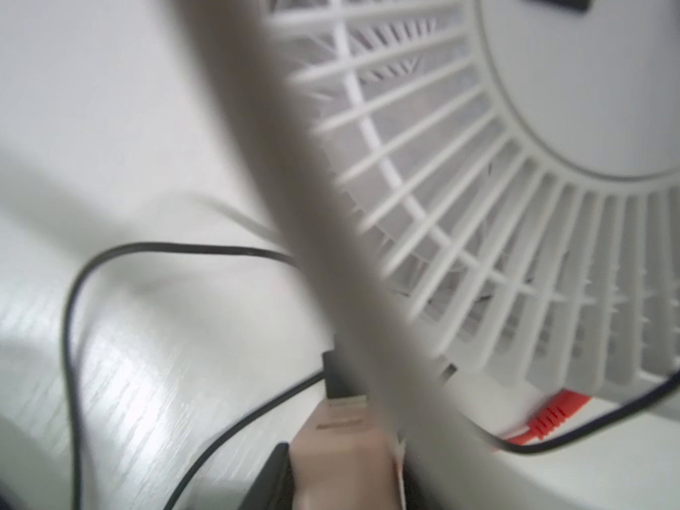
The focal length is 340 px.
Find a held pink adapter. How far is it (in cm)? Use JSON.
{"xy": [338, 485], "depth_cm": 7.0}
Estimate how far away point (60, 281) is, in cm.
10.7
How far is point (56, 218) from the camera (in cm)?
10.5
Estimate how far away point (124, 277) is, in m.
0.11
